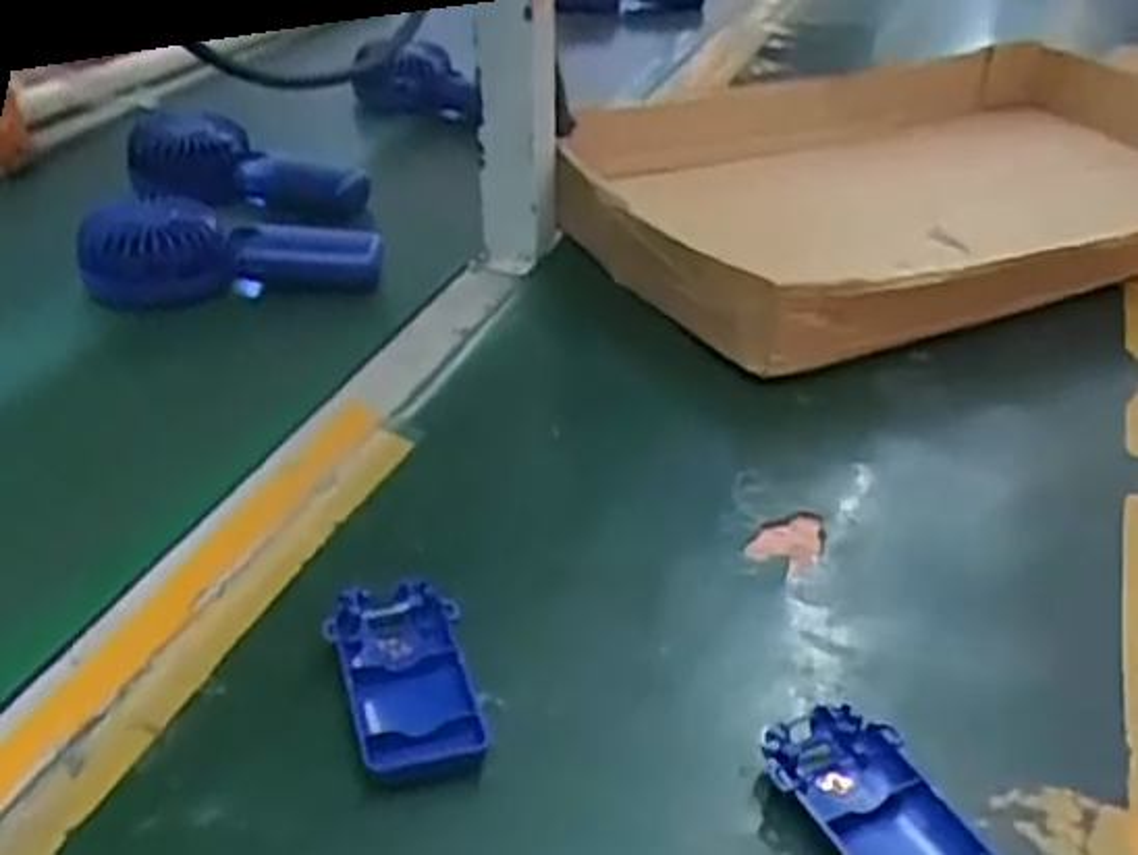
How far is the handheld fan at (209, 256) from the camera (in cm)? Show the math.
Opposite edges: (76, 258), (381, 239)
Physical size ≈ 19.4 cm
Size in pixels = √((381 − 76)² + (258 − 239)²) = 306 px
Focal length ≈ 1210 px
Depth = focal length × physical size / size in pixels = 1210 × 19.4 / 306 = 76.7 cm
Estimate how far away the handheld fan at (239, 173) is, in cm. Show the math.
Opposite edges: (126, 147), (370, 184)
Physical size ≈ 18.5 cm
Size in pixels = √((370 − 126)² + (184 − 147)²) = 247 px
Depth = focal length × physical size / size in pixels = 1210 × 18.5 / 247 = 90.6 cm
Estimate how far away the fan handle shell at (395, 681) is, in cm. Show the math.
Opposite edges: (355, 587), (401, 782)
Physical size ≈ 7.6 cm
Size in pixels = √((401 − 355)² + (782 − 587)²) = 200 px
Depth = focal length × physical size / size in pixels = 1210 × 7.6 / 200 = 46.0 cm
